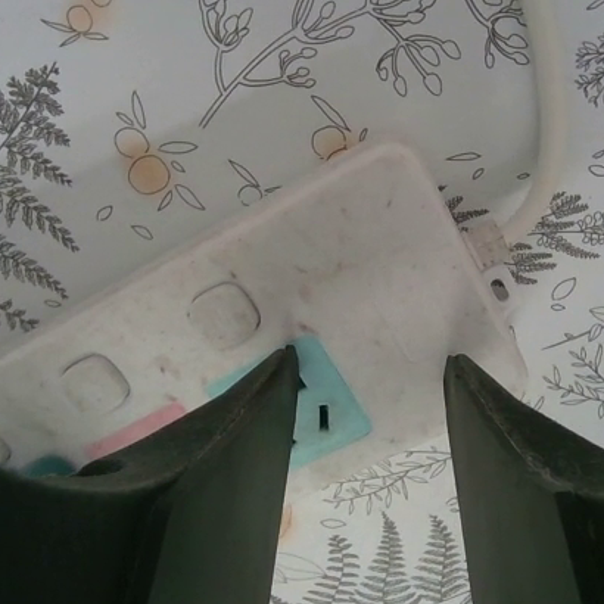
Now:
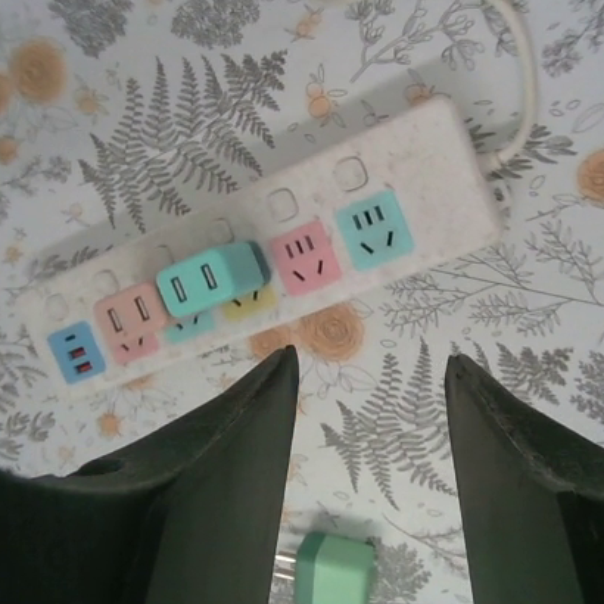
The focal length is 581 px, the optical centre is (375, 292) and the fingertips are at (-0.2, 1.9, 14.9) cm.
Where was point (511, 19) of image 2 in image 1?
out of view
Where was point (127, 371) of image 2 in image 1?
out of view
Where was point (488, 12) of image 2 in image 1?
out of view
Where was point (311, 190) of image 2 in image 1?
[150, 353]
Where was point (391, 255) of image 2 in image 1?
[330, 444]
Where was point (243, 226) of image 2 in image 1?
[24, 430]
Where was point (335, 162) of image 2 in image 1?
[188, 297]
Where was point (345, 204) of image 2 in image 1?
[225, 369]
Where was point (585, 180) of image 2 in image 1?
out of view
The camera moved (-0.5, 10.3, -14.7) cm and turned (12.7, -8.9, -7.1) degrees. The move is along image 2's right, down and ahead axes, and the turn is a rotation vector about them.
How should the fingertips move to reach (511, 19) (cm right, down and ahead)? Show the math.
In image 1: out of view, so can't triangulate
Estimated depth ≈ 28.8 cm
Right of the camera = (x − centre x) × depth / focal length = (511 − 375) × 28.8 / 581 = 6.7 cm
Down from the camera = (y − centre y) × depth / focal length = (19 − 292) × 28.8 / 581 = -13.5 cm
From the fingertips = (right, down, depth) − fingertips = (6.7, -13.5, 28.8) − (-0.2, 1.9, 14.9) = (6.9, -15.4, 13.9) cm
Between the fingers? no
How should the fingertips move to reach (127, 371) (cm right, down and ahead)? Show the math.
In image 1: out of view, so can't triangulate
Estimated depth ≈ 35.6 cm
Right of the camera = (x − centre x) × depth / focal length = (127 − 375) × 35.6 / 581 = -15.2 cm
Down from the camera = (y − centre y) × depth / focal length = (371 − 292) × 35.6 / 581 = 4.8 cm
From the fingertips = (right, down, depth) − fingertips = (-15.2, 4.8, 35.6) − (-0.2, 1.9, 14.9) = (-15.0, 2.9, 20.7) cm
Between the fingers? no
